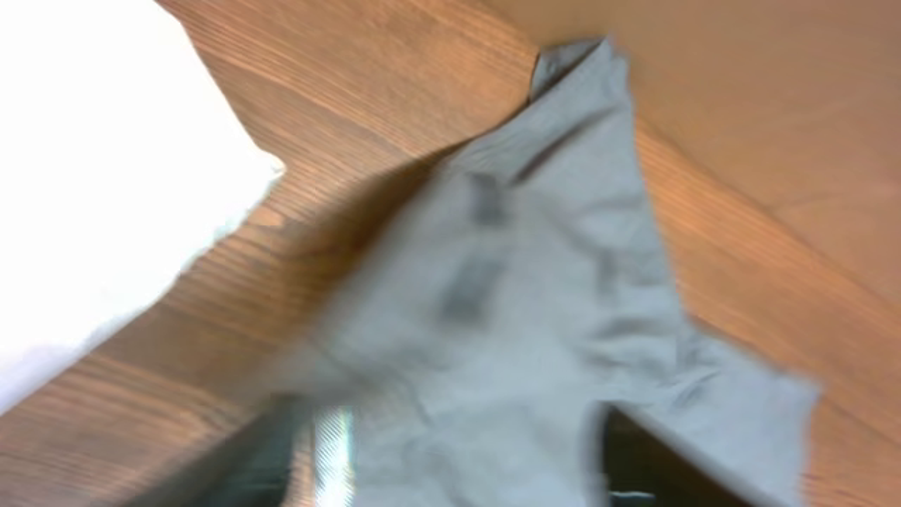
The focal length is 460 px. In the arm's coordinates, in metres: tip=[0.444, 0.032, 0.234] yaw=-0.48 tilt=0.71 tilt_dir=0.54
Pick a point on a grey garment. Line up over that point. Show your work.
Grey garment: at (504, 323)
Spot straight below the gripper: (306, 343)
Gap right in the image ≈ 0.156 m
Gap up in the image ≈ 0.015 m
Image right, in the arm's axes = (cos(yaw), sin(yaw)) = (cos(-0.48), sin(-0.48)) = (0.887, -0.462)
Image up, in the arm's axes = (-sin(yaw), cos(yaw)) = (0.462, 0.887)
Move = gap right × image right + gap up × image up = 0.156 × (0.887, -0.462) + 0.015 × (0.462, 0.887) = (0.145, -0.059) m
New position = tip + move = (0.444, 0.032) + (0.145, -0.059) = (0.589, -0.027) m
Distance to move = √(0.145² + (-0.059)²) = 0.157 m
Lined up to begin with (within 0.02 m)? 0.157 ≥ 0.02, so no
